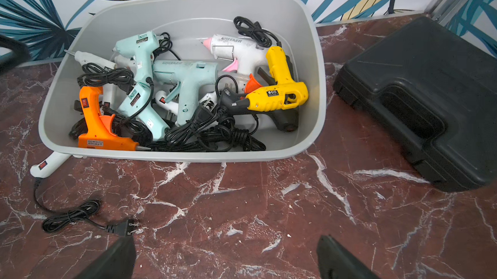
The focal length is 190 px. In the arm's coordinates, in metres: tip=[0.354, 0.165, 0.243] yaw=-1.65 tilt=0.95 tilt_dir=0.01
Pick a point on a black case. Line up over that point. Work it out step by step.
Black case: pixel (426, 83)
Where the gripper would land: (242, 245)
Gap right in the image ≈ 0.288 m
Gap up in the image ≈ 0.206 m
Image right, in the arm's axes = (cos(yaw), sin(yaw)) = (cos(-1.65), sin(-1.65)) = (-0.079, -0.997)
Image up, in the arm's axes = (-sin(yaw), cos(yaw)) = (0.997, -0.079)
Move = gap right * image right + gap up * image up = 0.288 * (-0.079, -0.997) + 0.206 * (0.997, -0.079) = (0.183, -0.303) m
New position = tip + move = (0.354, 0.165) + (0.183, -0.303) = (0.537, -0.138) m
Length of the move = sqrt(0.183^2 + (-0.303)^2) = 0.354 m
Lined up already (within 0.02 m)? 0.354 >= 0.02, so no
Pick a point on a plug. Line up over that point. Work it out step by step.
Plug: pixel (123, 229)
Where the gripper would land: (242, 245)
Gap right in the image ≈ -0.190 m
Gap up in the image ≈ 0.019 m
Image right, in the arm's axes = (cos(yaw), sin(yaw)) = (cos(-1.65), sin(-1.65)) = (-0.079, -0.997)
Image up, in the arm's axes = (-sin(yaw), cos(yaw)) = (0.997, -0.079)
Move = gap right * image right + gap up * image up = -0.190 * (-0.079, -0.997) + 0.019 * (0.997, -0.079) = (0.034, 0.188) m
New position = tip + move = (0.354, 0.165) + (0.034, 0.188) = (0.388, 0.353) m
Length of the move = sqrt(0.034^2 + 0.188^2) = 0.191 m
Lined up already (within 0.02 m)? 0.191 >= 0.02, so no
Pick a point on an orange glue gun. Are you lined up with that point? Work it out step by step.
Orange glue gun: pixel (100, 138)
Where the gripper would land: (242, 245)
Gap right in the image ≈ -0.239 m
Gap up in the image ≈ 0.150 m
Image right, in the arm's axes = (cos(yaw), sin(yaw)) = (cos(-1.65), sin(-1.65)) = (-0.079, -0.997)
Image up, in the arm's axes = (-sin(yaw), cos(yaw)) = (0.997, -0.079)
Move = gap right * image right + gap up * image up = -0.239 * (-0.079, -0.997) + 0.150 * (0.997, -0.079) = (0.168, 0.226) m
New position = tip + move = (0.354, 0.165) + (0.168, 0.226) = (0.522, 0.391) m
Length of the move = sqrt(0.168^2 + 0.226^2) = 0.282 m
Lined up (within 0.02 m)? 0.282 >= 0.02, so no
